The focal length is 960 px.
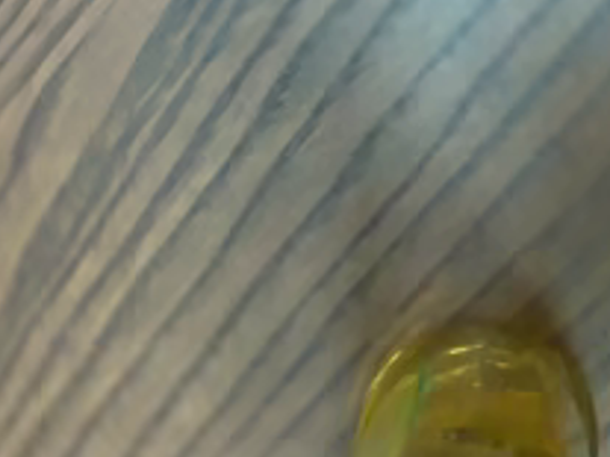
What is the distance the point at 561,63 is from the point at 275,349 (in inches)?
3.13

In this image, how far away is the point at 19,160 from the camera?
0.205m

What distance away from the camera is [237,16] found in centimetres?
18.6

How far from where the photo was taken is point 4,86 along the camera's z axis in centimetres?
20.3

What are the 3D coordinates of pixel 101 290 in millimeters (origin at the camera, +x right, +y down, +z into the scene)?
(-42, 13, 205)

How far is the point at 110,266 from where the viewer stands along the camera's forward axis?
20.3 centimetres

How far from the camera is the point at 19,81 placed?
201mm

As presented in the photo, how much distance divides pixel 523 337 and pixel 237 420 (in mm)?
63

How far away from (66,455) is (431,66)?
0.116m

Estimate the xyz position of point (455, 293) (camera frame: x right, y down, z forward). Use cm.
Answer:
(3.0, 1.3, 18.3)

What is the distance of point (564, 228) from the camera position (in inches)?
6.90

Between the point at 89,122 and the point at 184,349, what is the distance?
4.9 cm

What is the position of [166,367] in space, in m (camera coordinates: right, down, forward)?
(-0.028, 0.029, 0.204)

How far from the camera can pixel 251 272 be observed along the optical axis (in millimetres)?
195

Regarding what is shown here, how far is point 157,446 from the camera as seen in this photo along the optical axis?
208 mm

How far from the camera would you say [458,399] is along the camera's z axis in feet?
0.588

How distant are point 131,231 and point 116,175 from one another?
0.038 feet

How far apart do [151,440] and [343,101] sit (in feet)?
0.276
